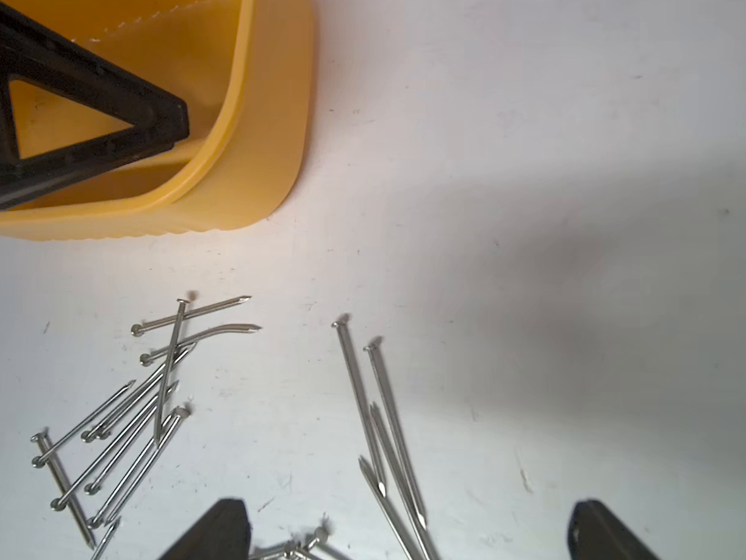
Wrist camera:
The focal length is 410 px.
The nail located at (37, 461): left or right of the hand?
Left.
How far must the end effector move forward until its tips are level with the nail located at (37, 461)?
4.1 in.
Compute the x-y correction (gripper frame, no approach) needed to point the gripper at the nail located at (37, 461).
Left: 8.4 in, down: 4.0 in.
